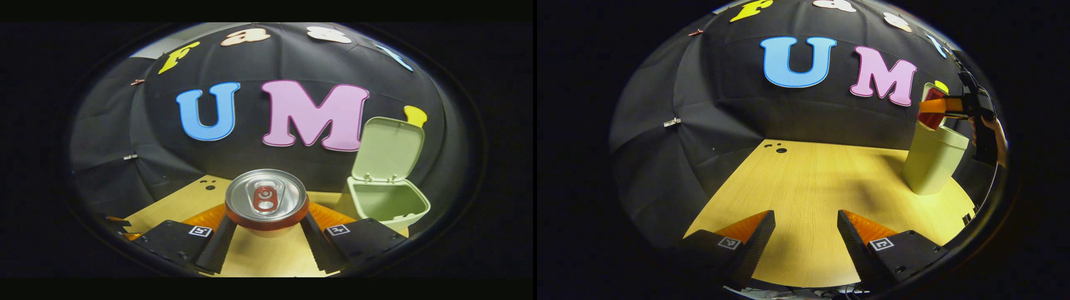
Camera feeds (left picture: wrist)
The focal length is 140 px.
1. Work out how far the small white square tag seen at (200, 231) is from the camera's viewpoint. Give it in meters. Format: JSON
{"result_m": 0.065}
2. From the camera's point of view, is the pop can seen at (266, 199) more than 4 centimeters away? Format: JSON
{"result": true}
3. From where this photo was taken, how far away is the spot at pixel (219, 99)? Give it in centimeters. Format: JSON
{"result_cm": 43.5}
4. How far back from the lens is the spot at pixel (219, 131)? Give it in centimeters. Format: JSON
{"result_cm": 51.1}
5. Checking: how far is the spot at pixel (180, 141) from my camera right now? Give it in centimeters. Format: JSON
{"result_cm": 54.0}
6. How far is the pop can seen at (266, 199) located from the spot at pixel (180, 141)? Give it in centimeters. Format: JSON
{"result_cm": 62.8}
